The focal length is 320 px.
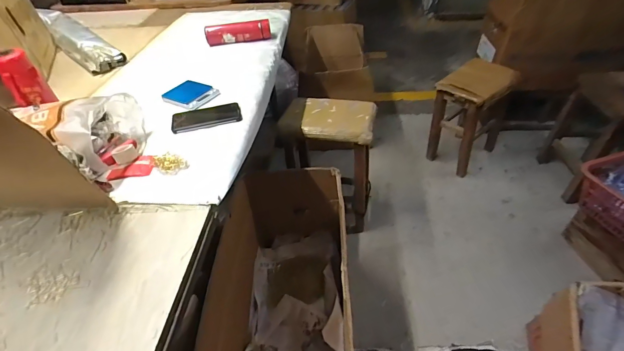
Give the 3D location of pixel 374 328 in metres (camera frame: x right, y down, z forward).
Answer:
(0.218, 0.533, 1.117)

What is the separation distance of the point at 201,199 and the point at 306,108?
0.74 metres

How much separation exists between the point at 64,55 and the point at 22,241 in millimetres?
904

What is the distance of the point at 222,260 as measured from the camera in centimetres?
84.7

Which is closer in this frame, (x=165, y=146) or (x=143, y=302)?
(x=143, y=302)

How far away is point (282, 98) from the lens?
201.2 centimetres

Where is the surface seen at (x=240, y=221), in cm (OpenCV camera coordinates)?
(-22.0, 14.1, 98.4)

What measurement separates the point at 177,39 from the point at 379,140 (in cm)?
137.4

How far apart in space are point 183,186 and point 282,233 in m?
0.74

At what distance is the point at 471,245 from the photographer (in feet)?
4.83

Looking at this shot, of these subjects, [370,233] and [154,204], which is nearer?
[154,204]

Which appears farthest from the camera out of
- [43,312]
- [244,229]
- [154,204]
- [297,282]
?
[297,282]

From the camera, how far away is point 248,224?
3.508 ft

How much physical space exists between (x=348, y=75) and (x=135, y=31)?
956 mm

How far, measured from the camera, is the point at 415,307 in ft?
3.90

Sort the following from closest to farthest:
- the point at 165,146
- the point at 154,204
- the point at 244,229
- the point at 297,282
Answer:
1. the point at 154,204
2. the point at 165,146
3. the point at 244,229
4. the point at 297,282

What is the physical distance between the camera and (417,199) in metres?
1.66

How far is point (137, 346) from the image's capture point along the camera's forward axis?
0.41m

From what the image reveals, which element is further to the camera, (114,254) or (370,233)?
(370,233)

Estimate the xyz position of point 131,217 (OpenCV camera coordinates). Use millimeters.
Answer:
(-323, 76, 573)

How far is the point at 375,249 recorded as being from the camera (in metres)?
1.44

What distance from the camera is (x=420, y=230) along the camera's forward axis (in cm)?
153.4

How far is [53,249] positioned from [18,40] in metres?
0.77
